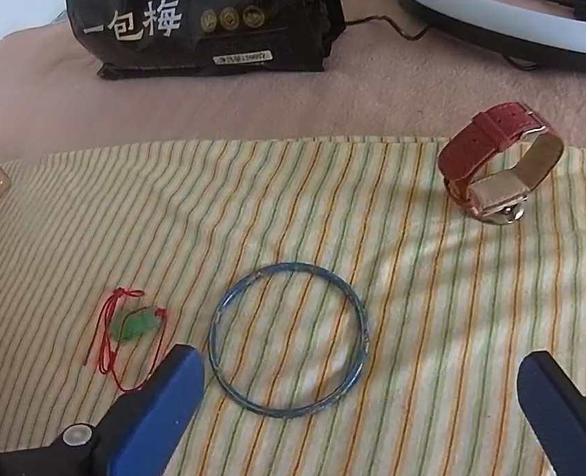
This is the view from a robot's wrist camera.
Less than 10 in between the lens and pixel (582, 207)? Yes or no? Yes.
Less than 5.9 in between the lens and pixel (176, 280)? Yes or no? No.
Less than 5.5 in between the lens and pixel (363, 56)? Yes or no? No.
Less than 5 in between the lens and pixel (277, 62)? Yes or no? No.
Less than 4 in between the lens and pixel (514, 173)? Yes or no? No.
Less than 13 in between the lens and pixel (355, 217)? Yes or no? Yes.
